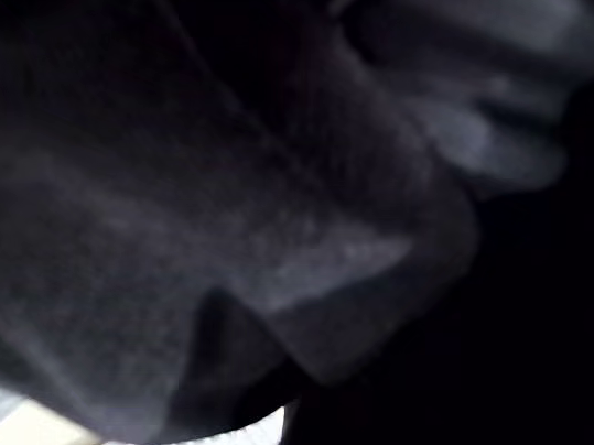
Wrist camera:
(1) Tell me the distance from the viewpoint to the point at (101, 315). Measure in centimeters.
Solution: 6.3 centimeters
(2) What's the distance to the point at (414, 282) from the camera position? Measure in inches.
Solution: 2.4 inches
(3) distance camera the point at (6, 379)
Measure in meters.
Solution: 0.066 meters
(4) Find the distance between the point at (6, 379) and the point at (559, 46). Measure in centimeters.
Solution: 12.9 centimeters
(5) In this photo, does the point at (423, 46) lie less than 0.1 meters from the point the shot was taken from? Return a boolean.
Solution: true
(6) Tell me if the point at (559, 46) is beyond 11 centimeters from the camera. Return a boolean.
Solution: false
